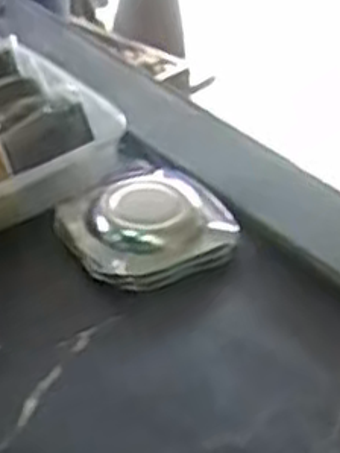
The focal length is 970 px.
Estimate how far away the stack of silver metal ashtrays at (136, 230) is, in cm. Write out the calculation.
Edges: (78, 260), (219, 199)
True span ~ 10.9 cm
Apparent span = sqrt((219 - 78)**2 + (260 - 199)**2) = 154 px
Depth = focal length * true span / apparent span = 970 * 10.9 / 154 = 68.7 cm
